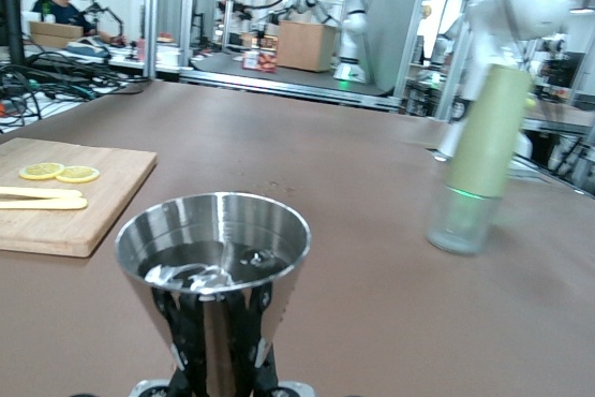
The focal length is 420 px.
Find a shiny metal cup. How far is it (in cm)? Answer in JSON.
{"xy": [220, 326], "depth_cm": 9.1}
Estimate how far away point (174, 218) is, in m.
0.123
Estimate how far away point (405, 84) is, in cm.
231.3
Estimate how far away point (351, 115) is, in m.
1.492
